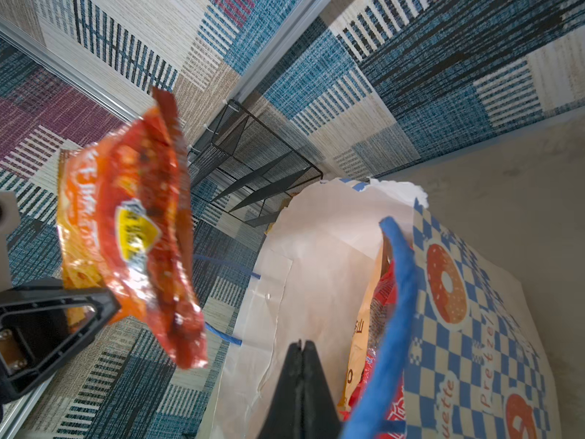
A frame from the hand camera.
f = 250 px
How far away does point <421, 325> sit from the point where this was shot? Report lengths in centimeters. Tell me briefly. I'd estimate 12cm.
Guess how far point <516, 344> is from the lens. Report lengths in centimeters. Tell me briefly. Depth: 20cm.
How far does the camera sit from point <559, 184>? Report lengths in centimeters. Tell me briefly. Roughly 34cm.
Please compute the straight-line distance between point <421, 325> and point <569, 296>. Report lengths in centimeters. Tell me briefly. Somewhere around 31cm.
